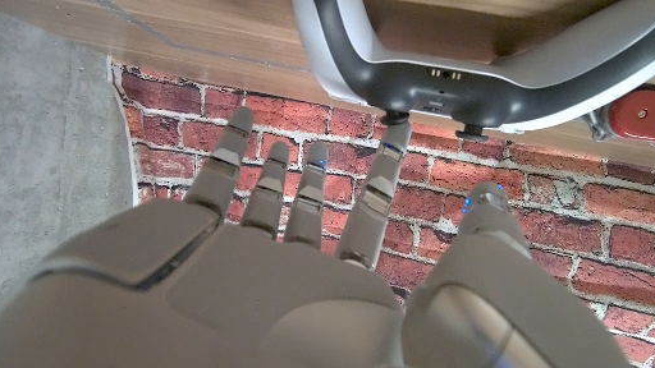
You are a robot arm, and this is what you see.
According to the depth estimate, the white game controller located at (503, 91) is 137mm from the camera.
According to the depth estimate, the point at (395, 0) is 147mm from the camera.
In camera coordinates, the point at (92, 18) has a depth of 295mm.
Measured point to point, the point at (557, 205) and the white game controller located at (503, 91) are 559mm apart.
